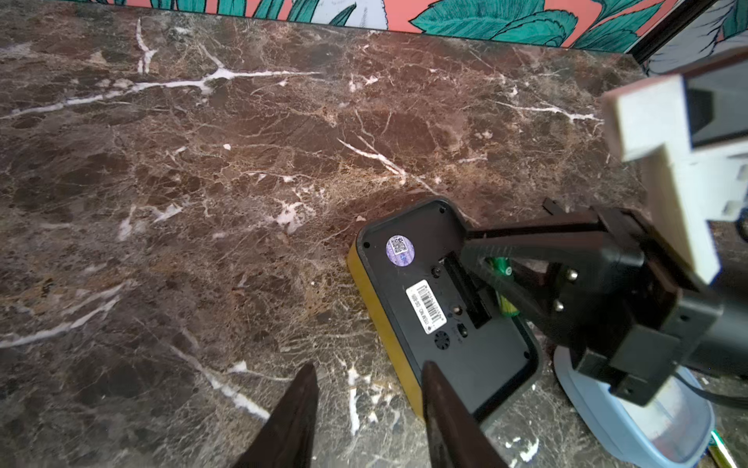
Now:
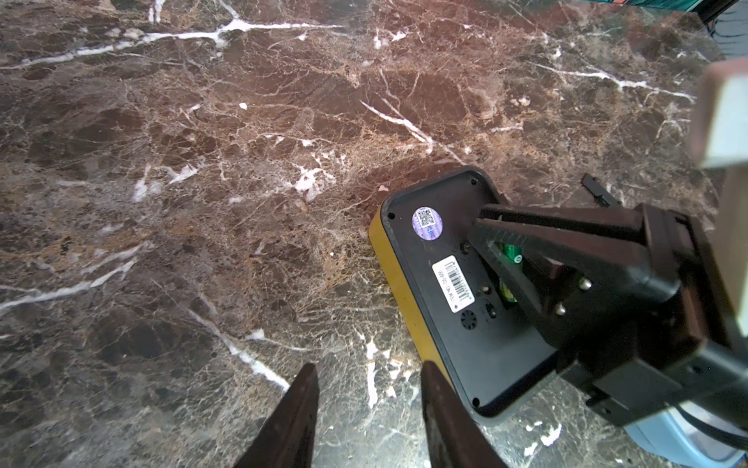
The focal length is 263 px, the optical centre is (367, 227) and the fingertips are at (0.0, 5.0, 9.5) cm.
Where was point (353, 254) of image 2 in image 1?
[333, 282]
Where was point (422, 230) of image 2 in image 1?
[396, 257]
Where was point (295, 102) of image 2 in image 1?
[276, 142]
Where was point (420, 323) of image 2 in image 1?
[397, 347]
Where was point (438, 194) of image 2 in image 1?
[410, 223]
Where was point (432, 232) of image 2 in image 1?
[405, 258]
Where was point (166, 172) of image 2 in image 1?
[151, 211]
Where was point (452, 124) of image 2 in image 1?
[423, 157]
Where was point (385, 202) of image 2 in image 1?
[360, 232]
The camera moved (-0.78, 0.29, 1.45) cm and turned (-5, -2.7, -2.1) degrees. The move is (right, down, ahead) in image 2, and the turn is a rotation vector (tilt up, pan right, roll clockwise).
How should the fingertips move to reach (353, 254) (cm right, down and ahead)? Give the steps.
In image 1: (333, 282)
Lens distortion: small
Corrected for the turn = (333, 282) rotated by (5, 2.7, 2.1) degrees = (344, 257)
Parallax in x = 344 - 353 = -9 px, too small to triangulate
Depth ≈ 20.6 cm
Right of the camera = (x - centre x) × depth / focal length = (353 - 367) × 20.6 / 263 = -1.1 cm
Down from the camera = (y - centre y) × depth / focal length = (254 - 227) × 20.6 / 263 = 2.1 cm
From the fingertips = (right, down, depth) - fingertips = (-1.1, 2.1, 20.6) - (0.0, 5.0, 9.5) = (-1.1, -2.9, 11.1) cm
Between the fingers? no
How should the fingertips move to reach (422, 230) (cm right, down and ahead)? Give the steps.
In image 1: (396, 257)
Lens distortion: small
Corrected for the turn = (396, 257) rotated by (5, 2.7, 2.1) degrees = (408, 235)
Parallax in x = 408 - 422 = -14 px
Pixels from centre = 408 - 367 = 41 px
Depth = (focal length × move right - pixels from centre × move ahead) / parallax = (263 × (-0.78) - 41 × 1.45) / (-14) = (-205.14 - 59.45) / (-14) = -264.59 / (-14) = 18.9 cm
Right of the camera = (x - centre x) × depth / focal length = (422 - 367) × 18.9 / 263 = 4.0 cm
Down from the camera = (y - centre y) × depth / focal length = (230 - 227) × 18.9 / 263 = 0.2 cm
From the fingertips = (right, down, depth) - fingertips = (4.0, 0.2, 18.9) - (0.0, 5.0, 9.5) = (4.0, -4.8, 9.4) cm
Between the fingers? no
